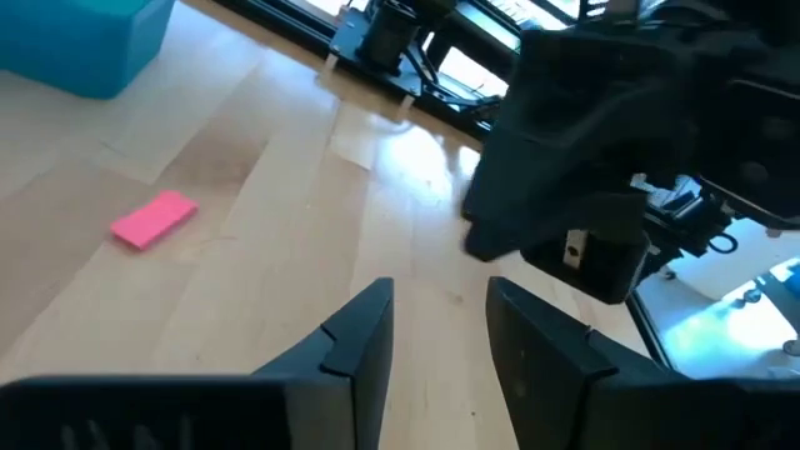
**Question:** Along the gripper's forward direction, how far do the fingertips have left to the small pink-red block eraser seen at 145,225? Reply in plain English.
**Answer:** The approach-axis offset between the TCP and the small pink-red block eraser seen at 145,225 is 0.125 m.

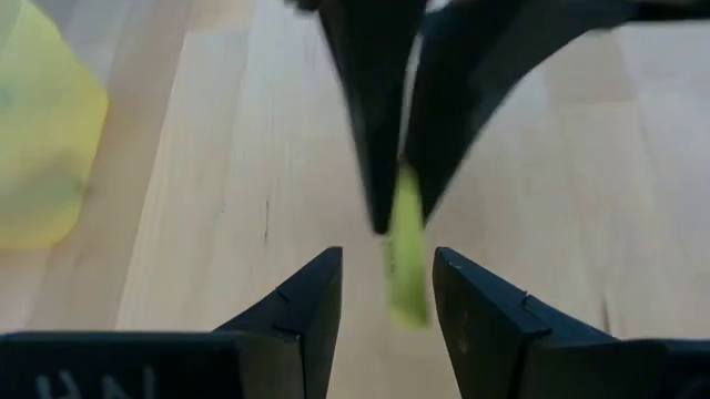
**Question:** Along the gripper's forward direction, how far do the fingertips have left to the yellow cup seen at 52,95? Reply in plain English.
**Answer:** The approach-axis offset between the TCP and the yellow cup seen at 52,95 is 0.104 m.

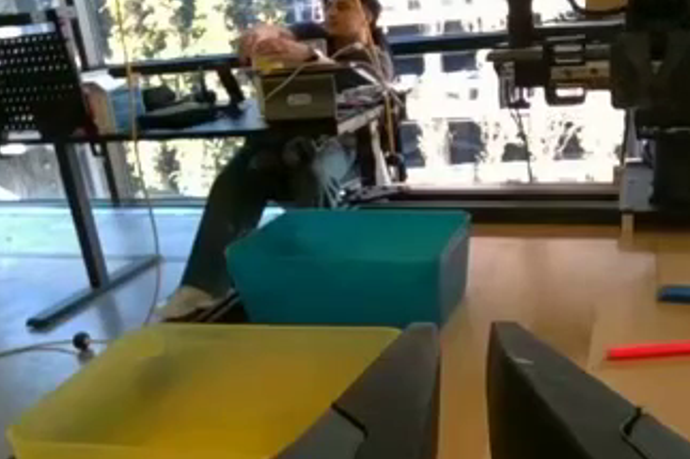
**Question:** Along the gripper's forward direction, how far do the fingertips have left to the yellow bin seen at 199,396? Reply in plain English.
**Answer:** The approach-axis offset between the TCP and the yellow bin seen at 199,396 is 0.292 m.

